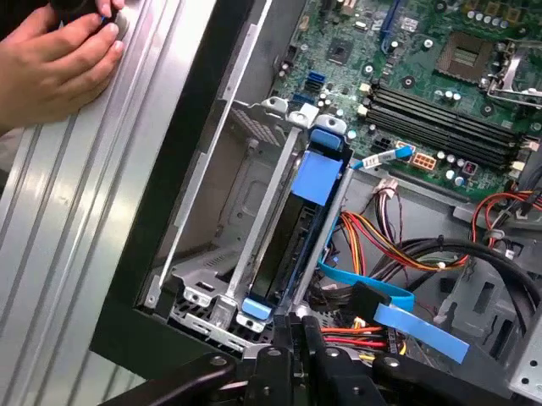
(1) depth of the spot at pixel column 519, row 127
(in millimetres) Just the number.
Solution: 298
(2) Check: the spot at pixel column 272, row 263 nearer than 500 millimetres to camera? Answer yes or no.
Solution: yes
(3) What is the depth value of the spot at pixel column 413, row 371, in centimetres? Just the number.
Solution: 10
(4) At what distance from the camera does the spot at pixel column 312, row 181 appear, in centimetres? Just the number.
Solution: 19
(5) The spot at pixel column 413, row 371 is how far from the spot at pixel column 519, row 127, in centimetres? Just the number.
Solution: 29
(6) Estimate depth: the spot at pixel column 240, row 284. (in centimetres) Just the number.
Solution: 21
